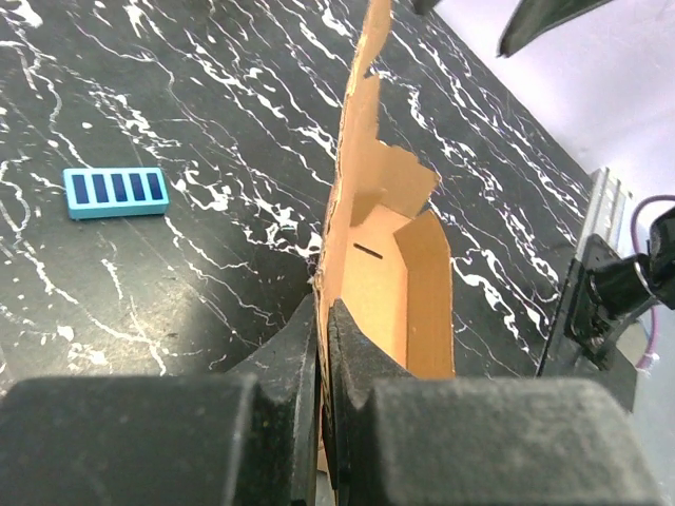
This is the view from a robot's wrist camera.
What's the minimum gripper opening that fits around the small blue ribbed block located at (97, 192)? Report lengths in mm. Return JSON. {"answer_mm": 31}
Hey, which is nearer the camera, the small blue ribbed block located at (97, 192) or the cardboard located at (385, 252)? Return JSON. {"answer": "small blue ribbed block"}
